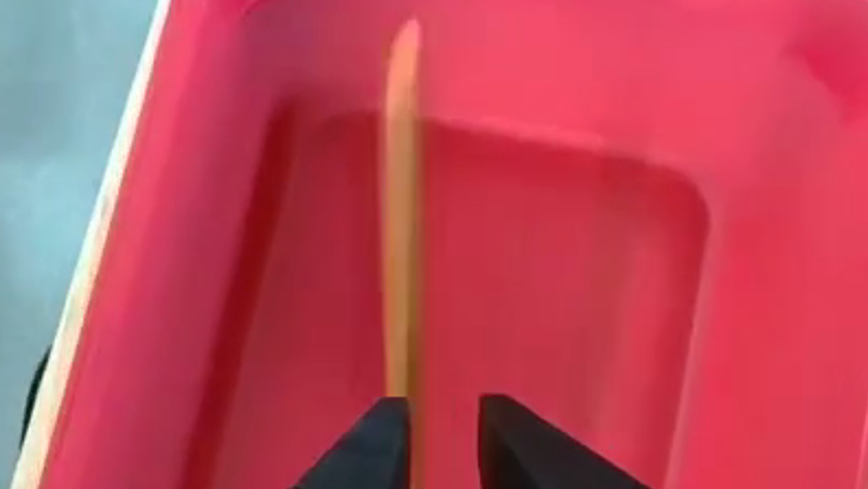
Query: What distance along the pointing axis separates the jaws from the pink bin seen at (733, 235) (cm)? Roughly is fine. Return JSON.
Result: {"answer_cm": 6}
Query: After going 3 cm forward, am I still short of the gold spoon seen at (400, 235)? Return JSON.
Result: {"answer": true}
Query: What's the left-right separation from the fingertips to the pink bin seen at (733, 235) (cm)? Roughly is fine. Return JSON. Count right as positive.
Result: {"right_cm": 7}
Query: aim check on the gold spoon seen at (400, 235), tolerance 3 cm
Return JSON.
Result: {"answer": true}
